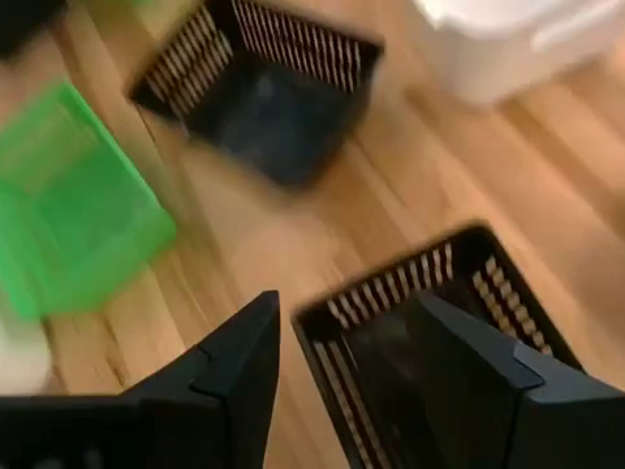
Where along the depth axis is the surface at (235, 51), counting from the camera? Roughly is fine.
35cm
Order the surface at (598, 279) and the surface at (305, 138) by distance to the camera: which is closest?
the surface at (598, 279)
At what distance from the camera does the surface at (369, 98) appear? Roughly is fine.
29cm
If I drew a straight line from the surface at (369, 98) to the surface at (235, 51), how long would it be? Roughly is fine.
13cm
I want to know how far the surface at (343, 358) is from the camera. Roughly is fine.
26cm
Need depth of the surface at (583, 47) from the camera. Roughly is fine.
26cm
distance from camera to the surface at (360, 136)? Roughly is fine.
31cm
